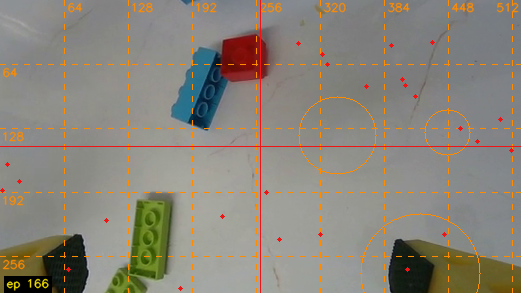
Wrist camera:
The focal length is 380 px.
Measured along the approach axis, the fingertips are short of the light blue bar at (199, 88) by 21.6 cm.
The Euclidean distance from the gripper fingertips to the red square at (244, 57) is 22.6 cm.
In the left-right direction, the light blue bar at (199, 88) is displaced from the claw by 3.0 cm to the left.
